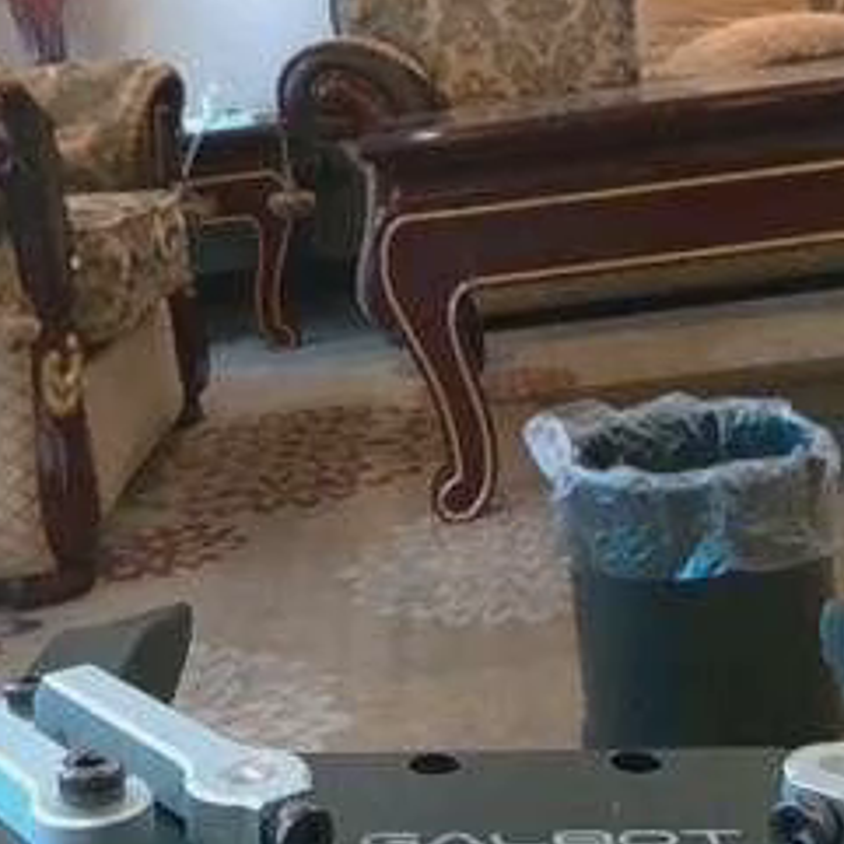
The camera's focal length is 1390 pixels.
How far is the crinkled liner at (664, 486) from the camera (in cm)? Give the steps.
True size ~ 21.9 cm
Edge pixels: (551, 486), (835, 486)
Size in the image = 835 - 551 = 284 px
Depth = focal length * true size / size in the image = 1390 * 21.9 / 284 = 107.2 cm
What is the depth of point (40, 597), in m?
1.701
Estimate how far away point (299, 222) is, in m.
3.105
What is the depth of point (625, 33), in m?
3.477
